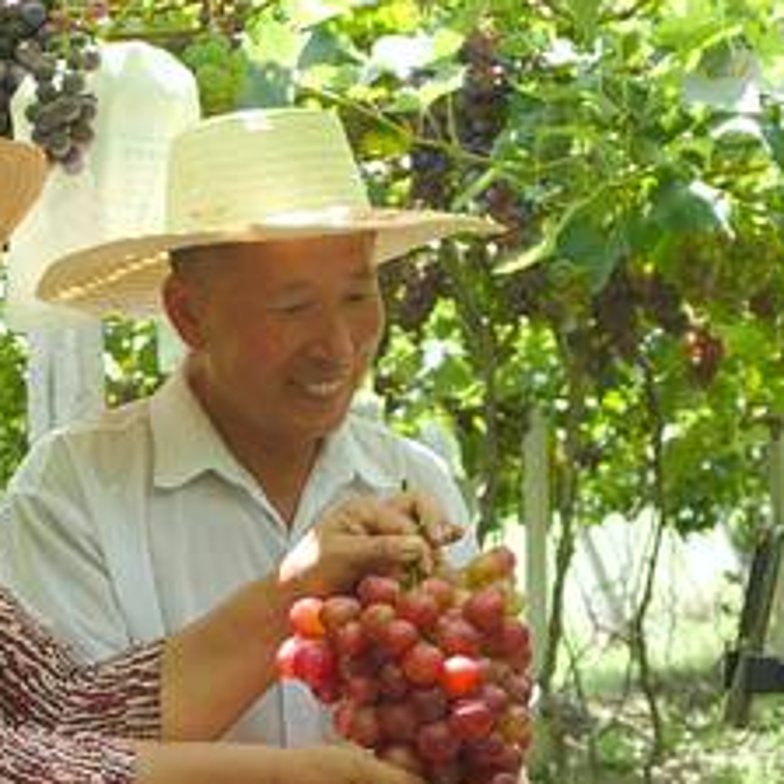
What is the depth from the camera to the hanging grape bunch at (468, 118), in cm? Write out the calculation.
Opposite edges: (497, 41), (422, 205)
Physical size across the view ≈ 34.8 cm
Size in pixels = √((497 - 422)² + (205 - 41)²) = 180 px
Focal length ≈ 2110 px
Depth = focal length × physical size / size in pixels = 2110 × 34.8 / 180 = 407.9 cm
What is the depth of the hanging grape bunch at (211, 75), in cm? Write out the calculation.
Opposite edges: (212, 36), (212, 115)
Physical size across the view ≈ 11.3 cm
Size in pixels = 115 - 36 = 79 px
Depth = focal length × physical size / size in pixels = 2110 × 11.3 / 79 = 301.8 cm
